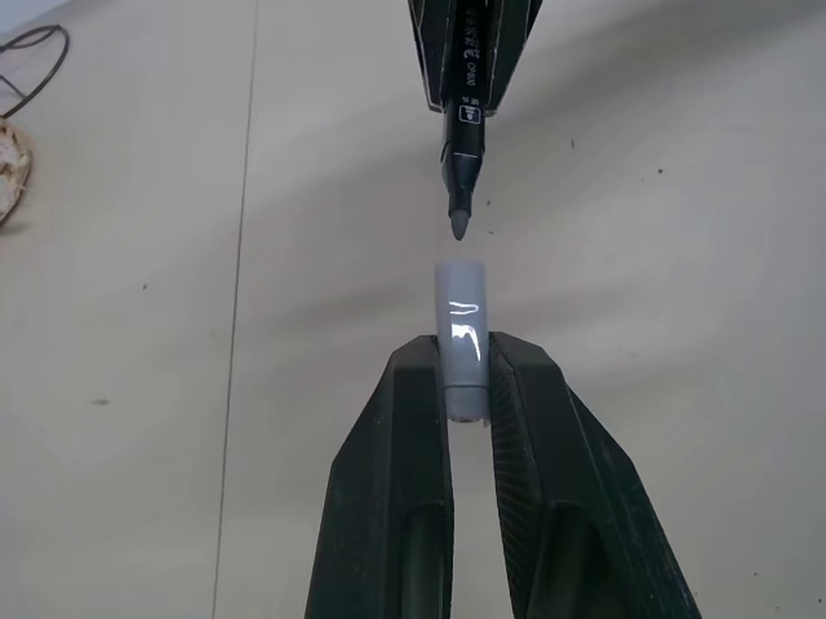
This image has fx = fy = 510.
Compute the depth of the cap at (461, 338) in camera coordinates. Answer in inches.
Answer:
3.7
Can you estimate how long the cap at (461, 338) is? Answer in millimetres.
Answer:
31
